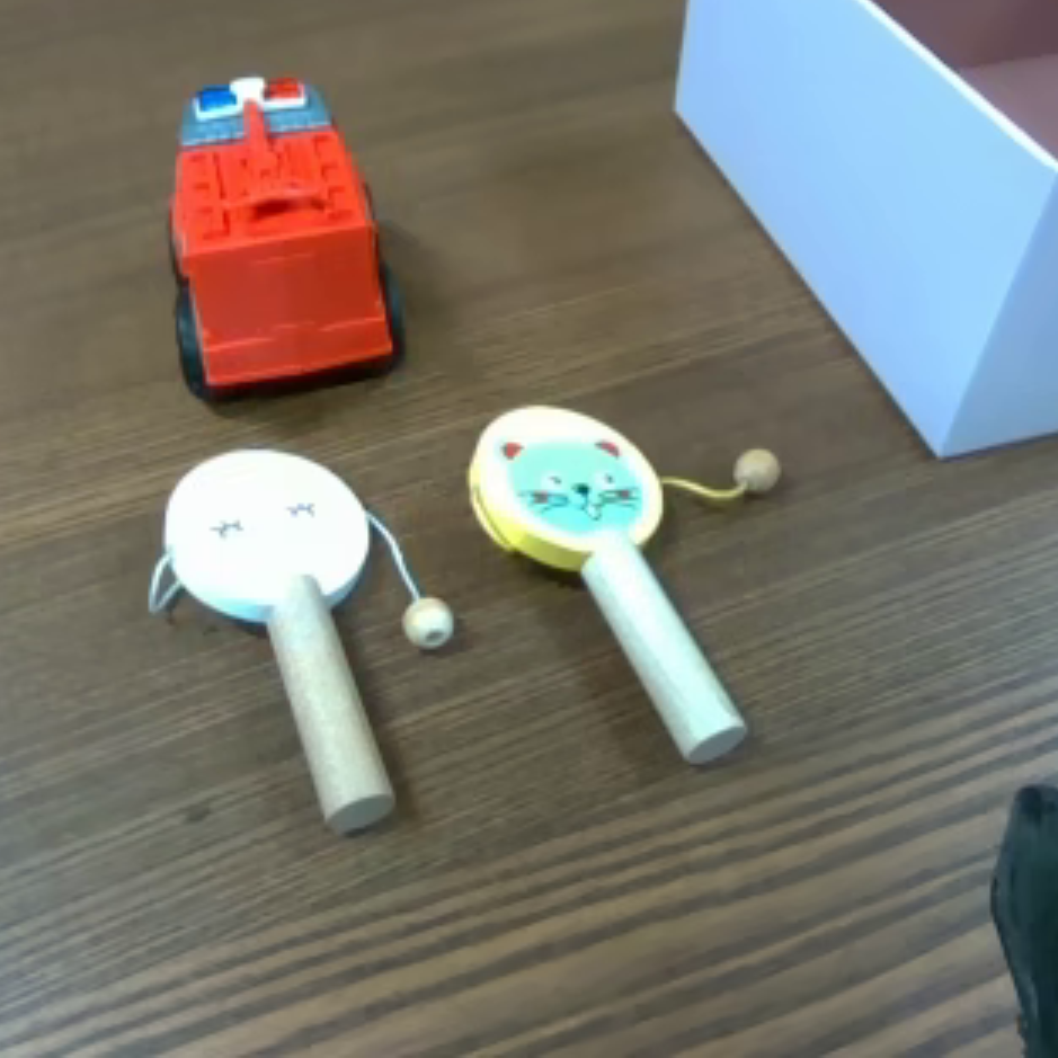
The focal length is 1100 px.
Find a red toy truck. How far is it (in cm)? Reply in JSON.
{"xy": [289, 295], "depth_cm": 27.9}
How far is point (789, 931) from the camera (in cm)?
21.8
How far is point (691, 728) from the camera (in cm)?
23.4
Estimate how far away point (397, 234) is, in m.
0.377
